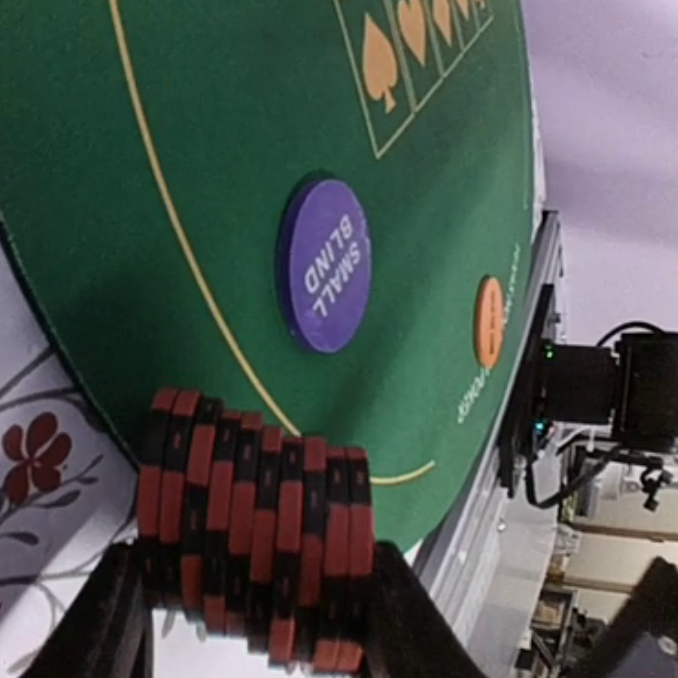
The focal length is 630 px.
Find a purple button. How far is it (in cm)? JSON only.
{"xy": [325, 257], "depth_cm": 16.3}
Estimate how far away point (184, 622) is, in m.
0.12
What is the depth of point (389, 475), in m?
0.21
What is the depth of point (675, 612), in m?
0.13
